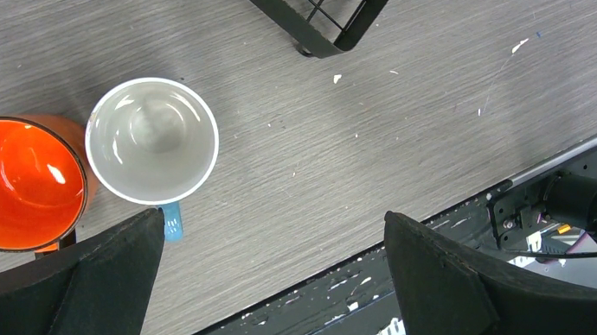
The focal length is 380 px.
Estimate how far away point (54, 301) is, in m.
0.077
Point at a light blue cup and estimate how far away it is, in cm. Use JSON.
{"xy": [150, 127], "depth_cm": 32.4}
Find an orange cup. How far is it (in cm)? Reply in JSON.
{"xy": [13, 186], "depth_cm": 30.5}
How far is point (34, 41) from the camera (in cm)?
29.4
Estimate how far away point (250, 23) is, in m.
0.339
